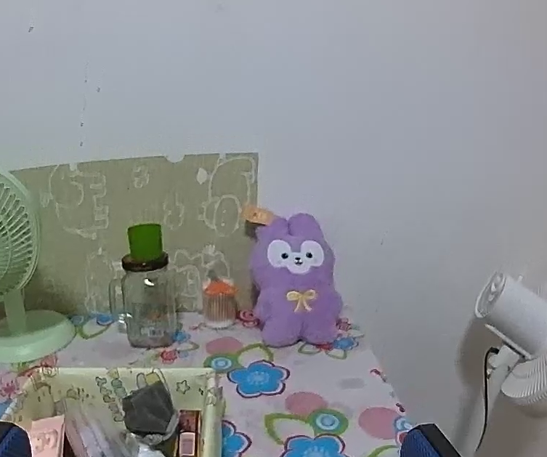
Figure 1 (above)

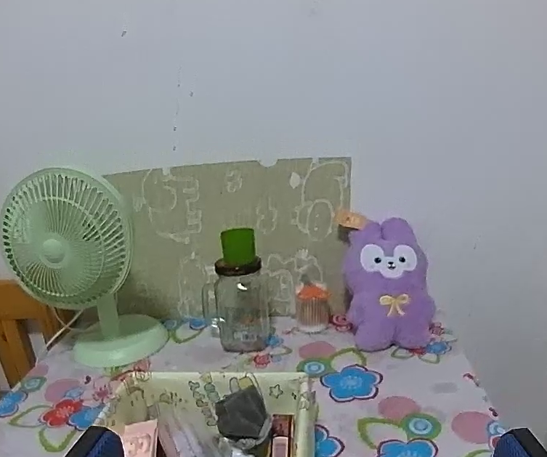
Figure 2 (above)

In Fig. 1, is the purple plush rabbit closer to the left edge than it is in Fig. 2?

yes

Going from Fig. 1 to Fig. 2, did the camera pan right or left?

left

